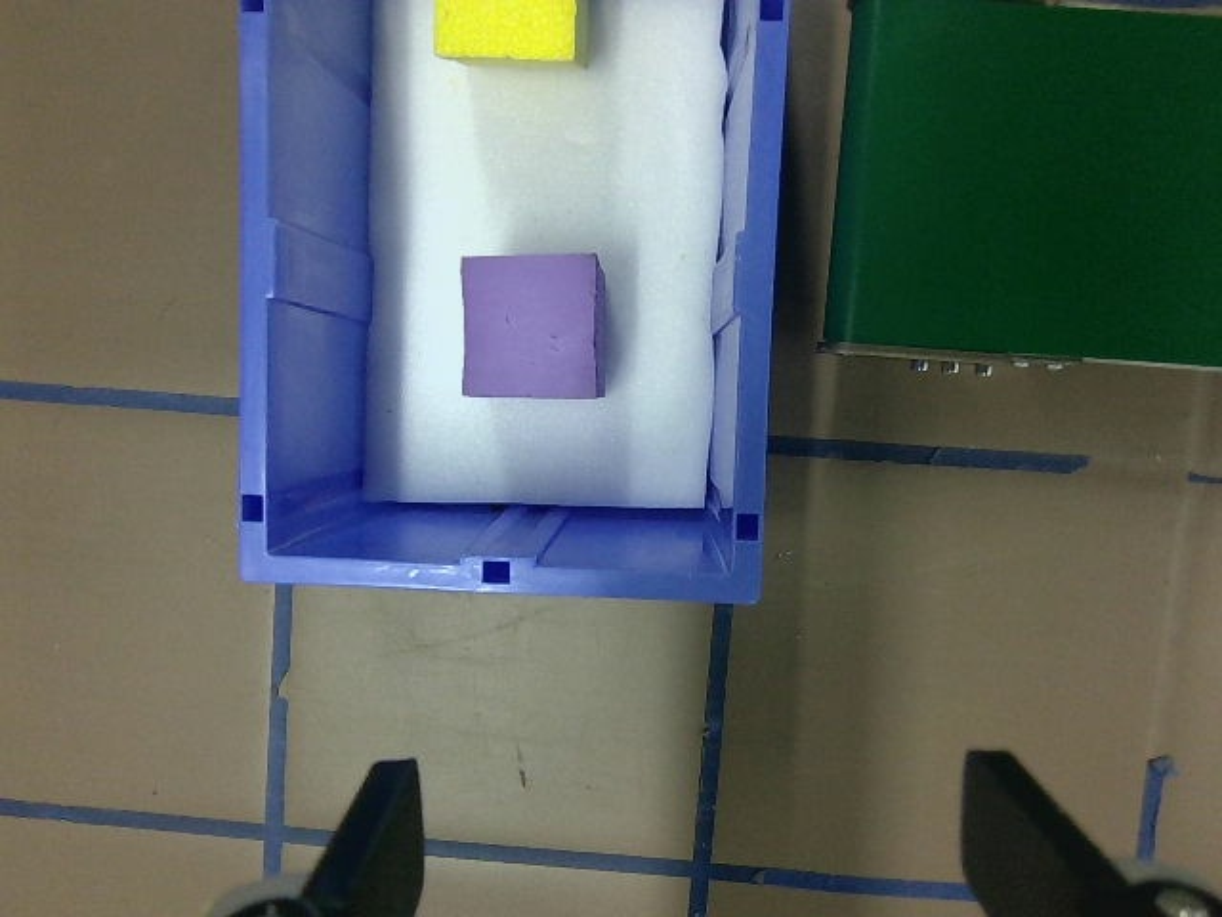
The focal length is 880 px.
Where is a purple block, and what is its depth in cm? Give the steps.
Location: (531, 325)
Edges: (532, 255), (532, 398)
Size in the image = 398 - 255 = 143 px
Real size ≈ 6.0 cm
Distance = focal length * real size / size in the image = 880 * 6.0 / 143 = 36.9 cm
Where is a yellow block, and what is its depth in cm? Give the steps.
Location: (506, 29)
Edges: (434, 31), (579, 31)
Size in the image = 579 - 434 = 145 px
Real size ≈ 5.9 cm
Distance = focal length * real size / size in the image = 880 * 5.9 / 145 = 35.8 cm
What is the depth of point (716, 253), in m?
0.42
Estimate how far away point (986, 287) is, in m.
0.38
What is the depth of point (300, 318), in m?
0.36
